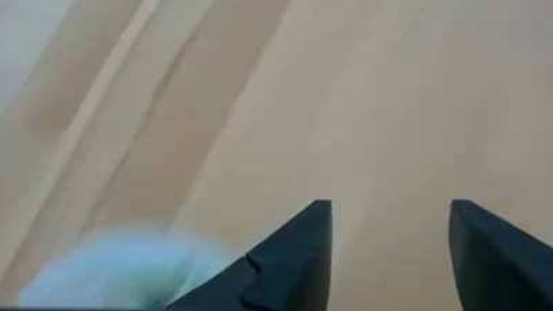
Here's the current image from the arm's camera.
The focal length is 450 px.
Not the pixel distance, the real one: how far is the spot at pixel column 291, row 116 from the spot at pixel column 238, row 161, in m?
0.039
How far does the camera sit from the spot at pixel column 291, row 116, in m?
0.256
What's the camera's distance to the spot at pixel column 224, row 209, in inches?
10.0
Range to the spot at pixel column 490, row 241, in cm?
7.7
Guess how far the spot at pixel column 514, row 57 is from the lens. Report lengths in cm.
22.9
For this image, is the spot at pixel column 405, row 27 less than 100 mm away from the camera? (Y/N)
N
